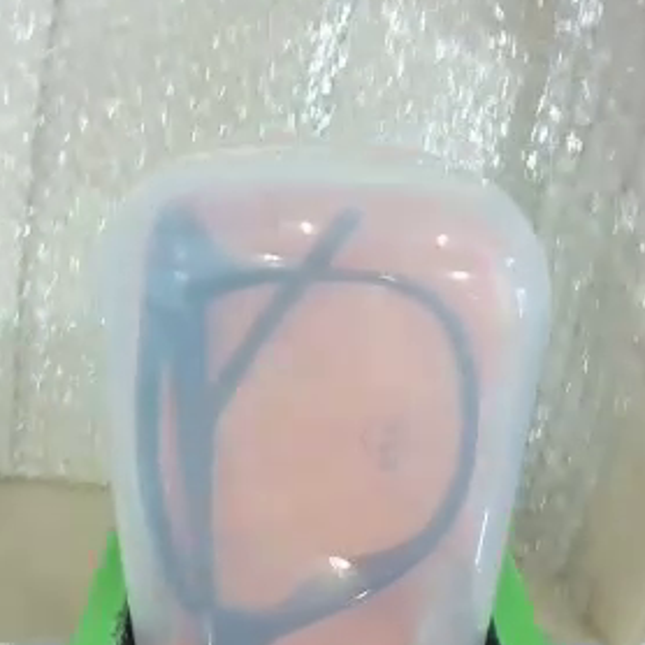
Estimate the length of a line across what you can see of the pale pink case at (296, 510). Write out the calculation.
Real size ≈ 5.7 cm
Opposite edges: (117, 503), (509, 519)
Apparent size = √((509 - 117)² + (519 - 503)²) = 392 px
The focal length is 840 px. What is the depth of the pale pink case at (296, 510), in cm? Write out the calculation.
Distance from the camera = focal length · real size / apparent size = 840 · 5.7 / 392 = 12.2 cm
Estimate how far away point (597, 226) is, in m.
0.289
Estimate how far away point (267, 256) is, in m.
0.106
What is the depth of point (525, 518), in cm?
33.0
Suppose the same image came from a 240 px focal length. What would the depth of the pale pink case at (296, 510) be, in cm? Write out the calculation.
Distance from the camera = focal length · real size / apparent size = 240 · 5.7 / 392 = 3.5 cm
